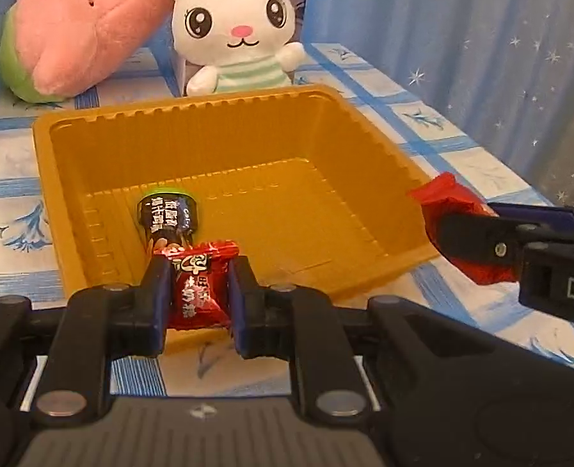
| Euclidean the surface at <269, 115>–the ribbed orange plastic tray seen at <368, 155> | 9.4cm |
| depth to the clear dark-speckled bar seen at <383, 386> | clear dark-speckled bar not visible |
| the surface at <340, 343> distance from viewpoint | 8.4cm |
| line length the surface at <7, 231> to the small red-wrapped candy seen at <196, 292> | 25.6cm |
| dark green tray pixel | dark green tray not found |
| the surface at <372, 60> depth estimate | 78.8cm |
